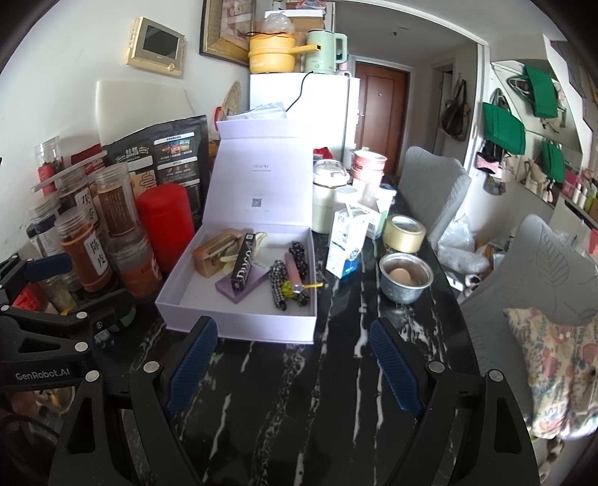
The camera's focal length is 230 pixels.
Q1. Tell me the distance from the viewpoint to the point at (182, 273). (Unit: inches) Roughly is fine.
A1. I'd say 14 inches.

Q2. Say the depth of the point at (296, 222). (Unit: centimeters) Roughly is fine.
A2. The depth is 44 centimeters.

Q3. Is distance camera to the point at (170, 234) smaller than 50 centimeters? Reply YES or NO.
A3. YES

